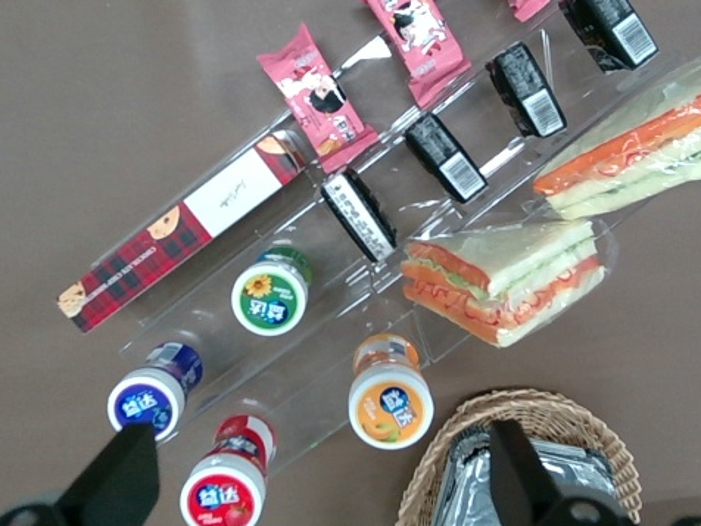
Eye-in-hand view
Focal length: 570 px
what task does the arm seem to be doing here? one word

sorting

Depth reading at the point at (125, 186)?

576 mm

Please report the distance between the lens and the spot located at (467, 513).

525 mm

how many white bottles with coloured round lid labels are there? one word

four

The point at (125, 186) and the spot located at (467, 513): distance?

456 mm

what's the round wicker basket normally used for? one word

storage

